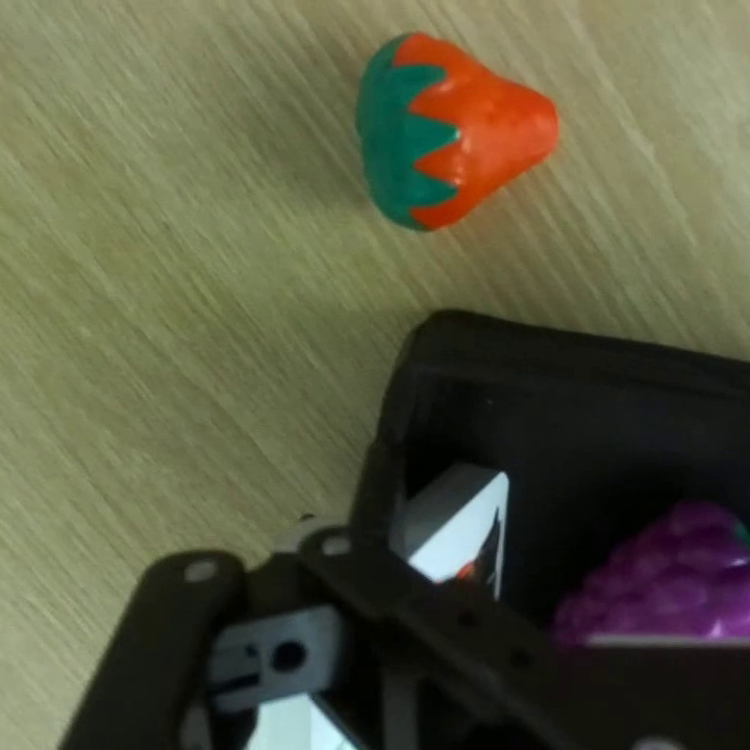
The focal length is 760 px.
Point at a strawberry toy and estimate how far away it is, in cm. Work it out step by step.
Pixel: (457, 128)
Edge pixels: (396, 221), (483, 65)
Size in the image = sqrt((483 - 396)^2 + (221 - 65)^2) = 179 px
Physical size: about 4.0 cm
Distance = focal length * physical size / size in the image = 760 * 4.0 / 179 = 17.0 cm
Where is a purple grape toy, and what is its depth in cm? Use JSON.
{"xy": [689, 584], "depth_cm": 19.6}
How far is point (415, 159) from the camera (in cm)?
17.1
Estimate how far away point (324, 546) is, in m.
0.114
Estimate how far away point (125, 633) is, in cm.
9.5
